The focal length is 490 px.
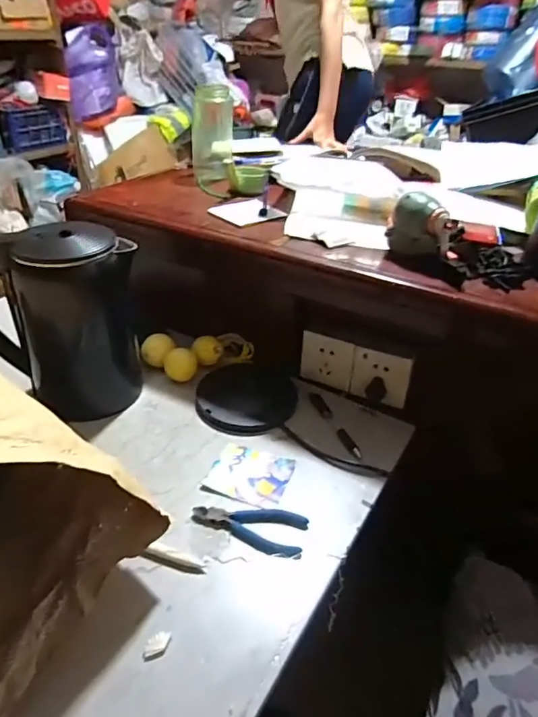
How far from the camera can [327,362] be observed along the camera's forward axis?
31.07 inches

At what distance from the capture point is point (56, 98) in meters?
2.234

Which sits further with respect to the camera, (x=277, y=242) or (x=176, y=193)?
(x=176, y=193)

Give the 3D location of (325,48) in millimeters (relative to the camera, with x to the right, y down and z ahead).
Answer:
(145, -791, 1262)

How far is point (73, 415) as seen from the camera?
0.696 metres

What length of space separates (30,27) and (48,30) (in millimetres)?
70

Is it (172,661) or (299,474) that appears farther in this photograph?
(299,474)

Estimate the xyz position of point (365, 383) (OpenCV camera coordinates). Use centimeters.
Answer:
(15.1, 3.9, 77.5)

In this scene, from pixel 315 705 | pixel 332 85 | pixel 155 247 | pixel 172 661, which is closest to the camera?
pixel 172 661

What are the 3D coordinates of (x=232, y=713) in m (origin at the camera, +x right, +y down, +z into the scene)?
(-0.030, 0.292, 0.407)

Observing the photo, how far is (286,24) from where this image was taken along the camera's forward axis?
1386 mm

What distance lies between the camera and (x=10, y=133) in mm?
2151

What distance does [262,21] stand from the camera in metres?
1.473

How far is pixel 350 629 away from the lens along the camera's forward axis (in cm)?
70.1

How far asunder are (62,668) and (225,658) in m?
0.137

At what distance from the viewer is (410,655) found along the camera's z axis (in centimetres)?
67.9

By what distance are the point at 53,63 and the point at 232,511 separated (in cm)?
237.2

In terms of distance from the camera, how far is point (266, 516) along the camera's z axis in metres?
0.567

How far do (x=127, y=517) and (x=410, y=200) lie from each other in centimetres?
50.7

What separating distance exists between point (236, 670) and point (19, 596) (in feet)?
0.702

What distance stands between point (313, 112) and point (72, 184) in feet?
4.796

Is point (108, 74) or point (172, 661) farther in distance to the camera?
point (108, 74)

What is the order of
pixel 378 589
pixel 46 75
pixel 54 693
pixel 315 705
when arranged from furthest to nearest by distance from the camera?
pixel 46 75, pixel 378 589, pixel 315 705, pixel 54 693
